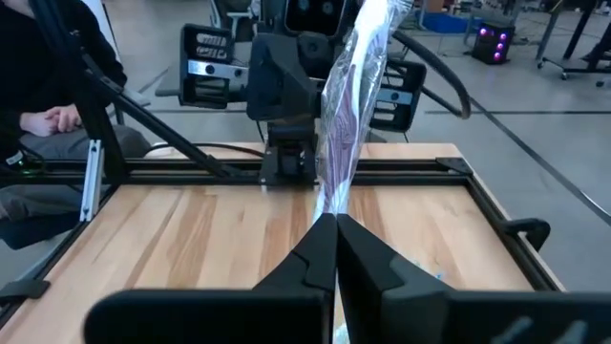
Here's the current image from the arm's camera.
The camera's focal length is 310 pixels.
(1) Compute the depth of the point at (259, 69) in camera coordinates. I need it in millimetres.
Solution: The point at (259, 69) sits about 204 millimetres away.
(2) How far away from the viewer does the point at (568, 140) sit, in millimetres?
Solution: 2559 millimetres, roughly.
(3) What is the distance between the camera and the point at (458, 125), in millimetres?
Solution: Somewhere near 2768 millimetres.
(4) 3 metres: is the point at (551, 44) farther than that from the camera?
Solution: Yep
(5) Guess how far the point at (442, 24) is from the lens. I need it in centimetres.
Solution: The camera is 527.5 centimetres from the point at (442, 24).
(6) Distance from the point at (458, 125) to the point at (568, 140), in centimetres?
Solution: roughly 85.9 centimetres
